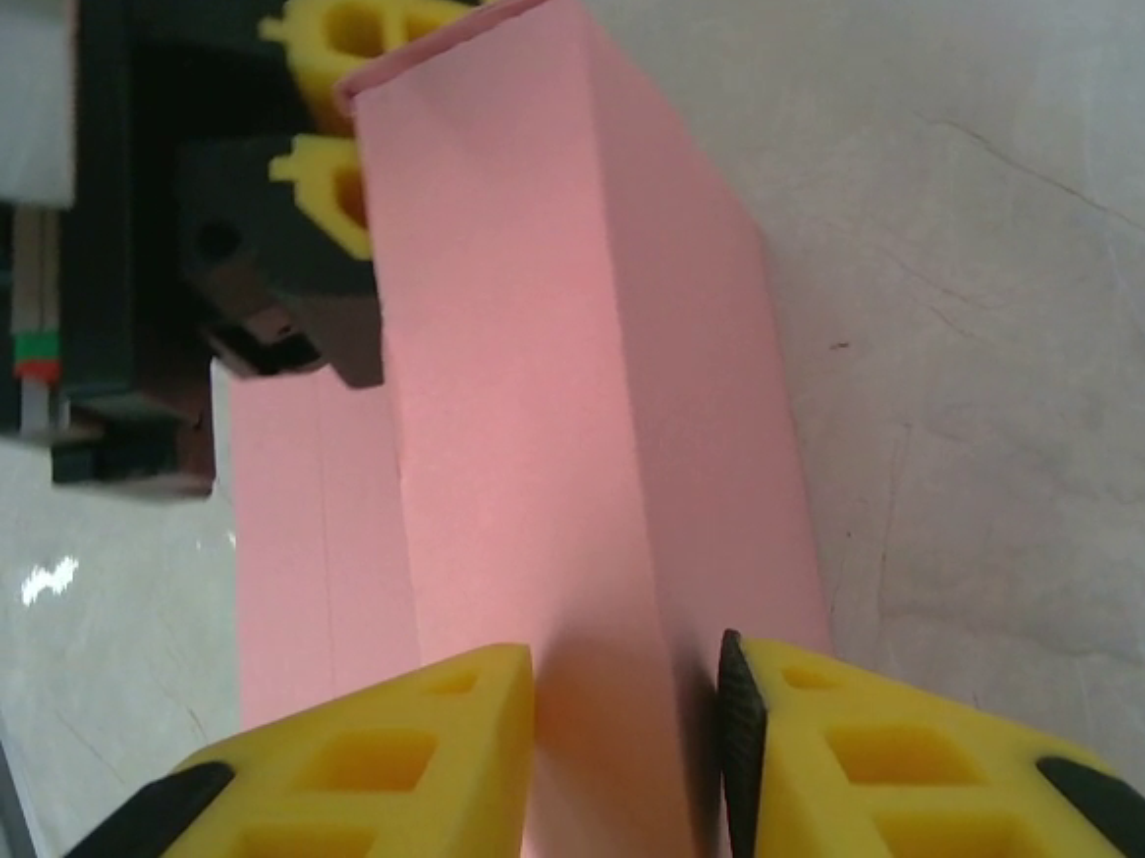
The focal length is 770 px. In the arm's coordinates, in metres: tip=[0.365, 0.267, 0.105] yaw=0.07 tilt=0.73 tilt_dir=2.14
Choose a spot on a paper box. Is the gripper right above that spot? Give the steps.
Paper box: pixel (570, 368)
Spot straight below the gripper: (631, 680)
Offset right in the picture ≈ -0.006 m
Offset up in the picture ≈ 0.038 m
Picture right, in the arm's axes = (cos(yaw), sin(yaw)) = (cos(0.07), sin(0.07)) = (0.998, 0.070)
Picture up, in the arm's axes = (-sin(yaw), cos(yaw)) = (-0.070, 0.998)
Move = offset right · picture right + offset up · picture up = -0.006 · (0.998, 0.070) + 0.038 · (-0.070, 0.998) = (-0.009, 0.038) m
Target = tip + move = (0.365, 0.267) + (-0.009, 0.038) = (0.356, 0.305) m
Distance to move = √((-0.009)² + 0.038²) = 0.039 m
Lined up (within 0.02 m)? 0.039 ≥ 0.02, so no
